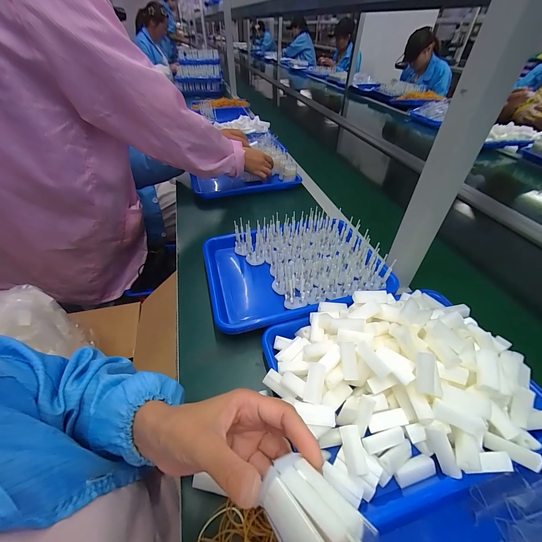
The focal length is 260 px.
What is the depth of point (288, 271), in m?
0.46
